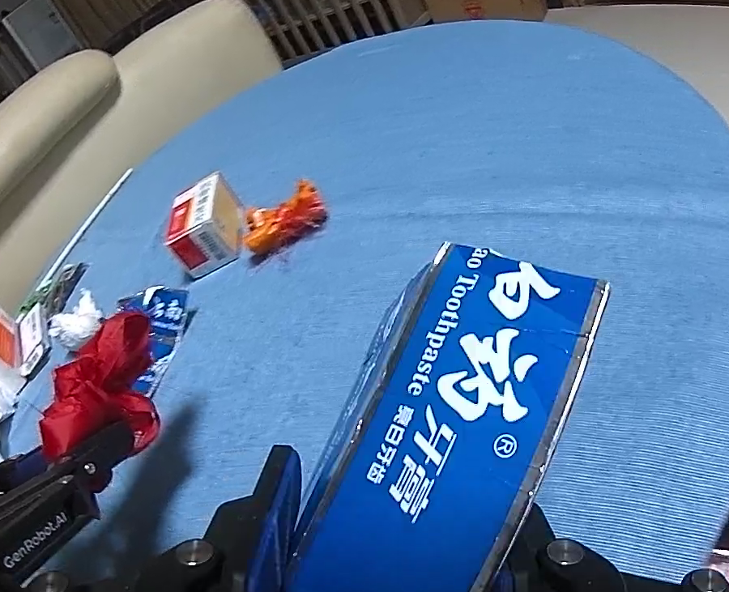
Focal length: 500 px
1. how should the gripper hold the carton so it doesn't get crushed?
gently, by its sides
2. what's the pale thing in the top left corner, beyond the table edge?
it's a cream-colored padded chair.
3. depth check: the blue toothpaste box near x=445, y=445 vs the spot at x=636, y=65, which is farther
the spot at x=636, y=65
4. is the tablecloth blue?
yes, it's blue
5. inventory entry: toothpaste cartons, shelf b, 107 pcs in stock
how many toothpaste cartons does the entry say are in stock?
the entry lists 107 pcs in stock.
